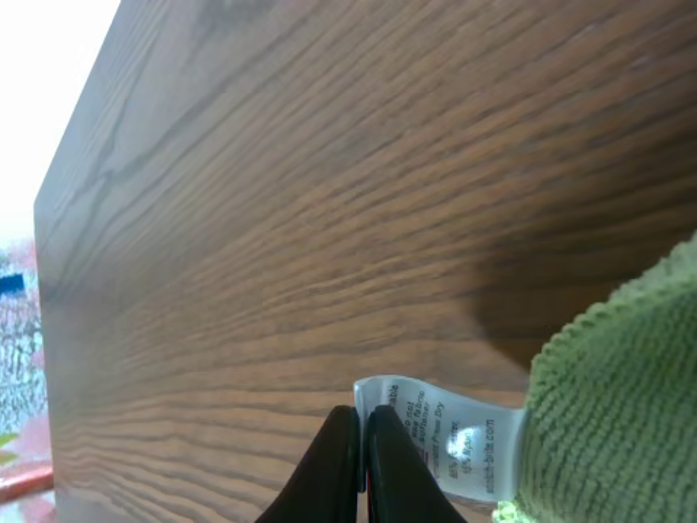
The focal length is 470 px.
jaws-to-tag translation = right 0.025 m, down 0.010 m, forward 0.009 m
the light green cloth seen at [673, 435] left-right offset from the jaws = right 0.057 m
